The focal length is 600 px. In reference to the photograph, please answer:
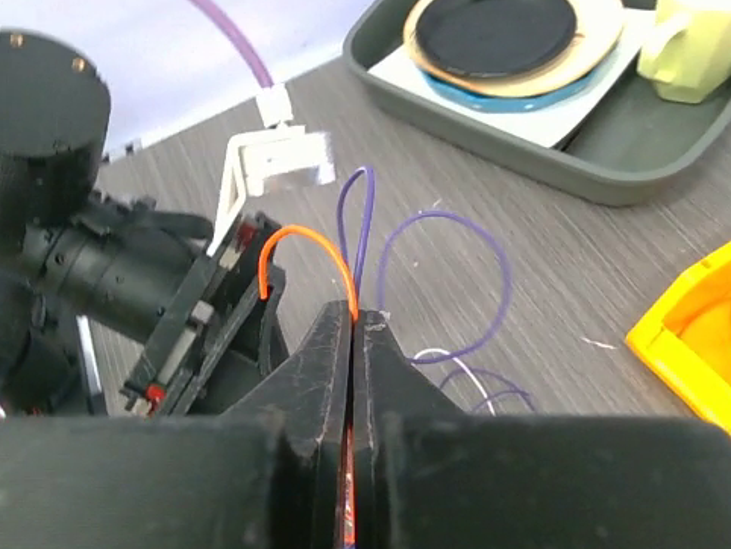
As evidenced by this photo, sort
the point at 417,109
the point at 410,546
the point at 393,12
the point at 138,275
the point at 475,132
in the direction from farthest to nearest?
the point at 393,12 → the point at 417,109 → the point at 475,132 → the point at 138,275 → the point at 410,546

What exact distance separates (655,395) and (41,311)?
0.467m

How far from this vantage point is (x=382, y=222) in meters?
0.543

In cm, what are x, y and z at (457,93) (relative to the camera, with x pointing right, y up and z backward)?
(8.3, 16.5, -53.4)

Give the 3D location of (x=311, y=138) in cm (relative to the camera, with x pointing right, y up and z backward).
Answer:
(-2.5, 6.2, -26.9)

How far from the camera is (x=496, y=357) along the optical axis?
460 millimetres

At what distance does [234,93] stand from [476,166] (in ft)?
1.120

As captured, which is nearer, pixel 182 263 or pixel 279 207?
pixel 182 263

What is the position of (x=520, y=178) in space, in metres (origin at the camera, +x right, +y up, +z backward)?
(0.142, 0.088, -0.540)

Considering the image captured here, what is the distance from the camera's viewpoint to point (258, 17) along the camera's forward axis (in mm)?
666

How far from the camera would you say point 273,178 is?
26.5 centimetres

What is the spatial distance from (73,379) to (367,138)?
1.148 ft

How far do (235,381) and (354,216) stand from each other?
0.319 metres

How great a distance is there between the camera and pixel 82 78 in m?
0.220

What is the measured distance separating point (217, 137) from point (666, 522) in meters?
0.653

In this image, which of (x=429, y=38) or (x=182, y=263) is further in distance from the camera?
(x=429, y=38)

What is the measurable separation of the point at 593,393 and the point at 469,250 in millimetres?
153

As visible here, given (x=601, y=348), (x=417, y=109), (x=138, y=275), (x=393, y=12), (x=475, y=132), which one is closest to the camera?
(x=138, y=275)

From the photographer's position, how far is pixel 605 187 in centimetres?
47.0

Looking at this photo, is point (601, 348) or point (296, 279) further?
point (296, 279)

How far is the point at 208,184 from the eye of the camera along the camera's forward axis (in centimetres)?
60.5

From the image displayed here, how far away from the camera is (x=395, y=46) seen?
2.050 ft

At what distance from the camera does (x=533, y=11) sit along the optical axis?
55.3 centimetres
